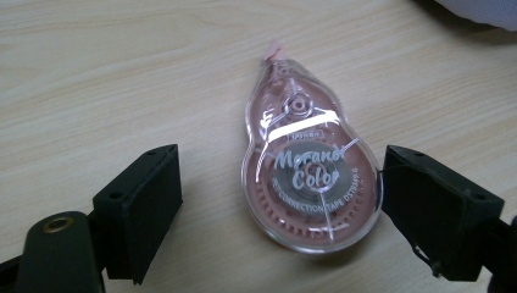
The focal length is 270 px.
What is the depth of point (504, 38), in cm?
15.6
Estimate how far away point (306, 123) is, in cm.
9.4
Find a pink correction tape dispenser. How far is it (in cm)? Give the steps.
Position in the image: (312, 182)
Endpoints: (253, 92), (350, 244)
Apparent size = √((350 − 253)² + (244 − 92)²) = 180 px
Physical size ≈ 6.6 cm
Distance = focal length × physical size / apparent size = 270 × 6.6 / 180 = 9.9 cm
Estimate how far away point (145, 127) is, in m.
0.12
